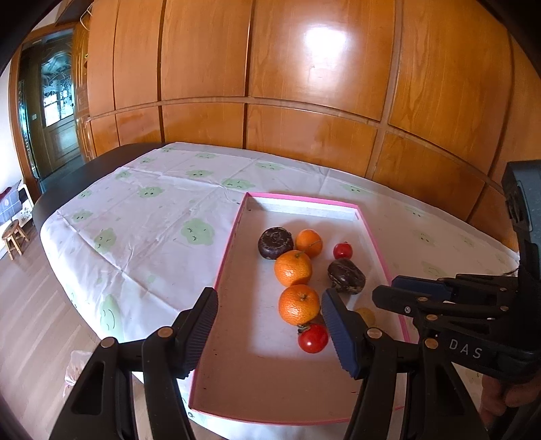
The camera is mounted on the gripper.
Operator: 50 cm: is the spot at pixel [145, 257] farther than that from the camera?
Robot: no
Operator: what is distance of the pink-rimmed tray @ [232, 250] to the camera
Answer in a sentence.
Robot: I'd estimate 24.9 cm.
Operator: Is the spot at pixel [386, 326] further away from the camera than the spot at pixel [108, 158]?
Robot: no
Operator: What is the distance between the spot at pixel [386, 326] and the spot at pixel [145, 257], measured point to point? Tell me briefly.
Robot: About 30.7 cm apart.
